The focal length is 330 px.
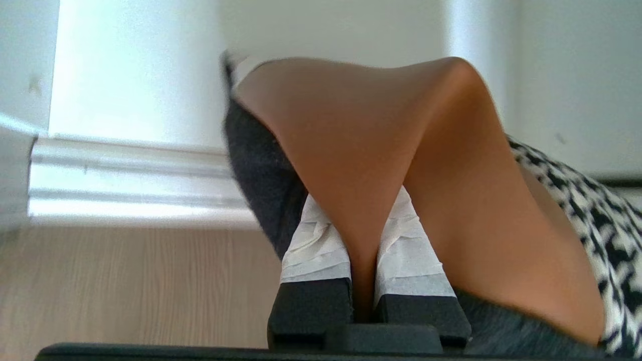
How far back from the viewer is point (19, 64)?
32.2 centimetres

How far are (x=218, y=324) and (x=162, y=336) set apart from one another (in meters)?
0.083

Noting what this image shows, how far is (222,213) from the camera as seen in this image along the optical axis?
47.3cm

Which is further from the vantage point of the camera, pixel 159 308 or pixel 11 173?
pixel 159 308

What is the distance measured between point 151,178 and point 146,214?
0.159 feet

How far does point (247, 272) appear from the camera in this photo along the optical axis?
55.2 centimetres

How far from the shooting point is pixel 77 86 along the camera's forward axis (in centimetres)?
40.5

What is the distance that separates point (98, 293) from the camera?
47.0 cm

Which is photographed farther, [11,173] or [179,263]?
[179,263]

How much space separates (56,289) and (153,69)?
13.11 inches

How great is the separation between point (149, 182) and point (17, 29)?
7.92 inches

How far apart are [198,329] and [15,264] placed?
26.1 centimetres

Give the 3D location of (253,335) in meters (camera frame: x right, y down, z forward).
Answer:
(-0.117, 0.255, 0.550)

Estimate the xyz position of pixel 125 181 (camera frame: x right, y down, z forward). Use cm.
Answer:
(-26.0, -0.5, 42.7)

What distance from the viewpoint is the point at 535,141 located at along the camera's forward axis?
59.7 centimetres

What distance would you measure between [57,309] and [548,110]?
2.754 feet

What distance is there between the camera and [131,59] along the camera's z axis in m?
0.426

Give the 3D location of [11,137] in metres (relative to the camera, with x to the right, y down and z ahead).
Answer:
(-0.315, -0.048, 0.327)

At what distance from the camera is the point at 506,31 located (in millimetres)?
616

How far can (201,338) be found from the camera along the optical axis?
520 mm
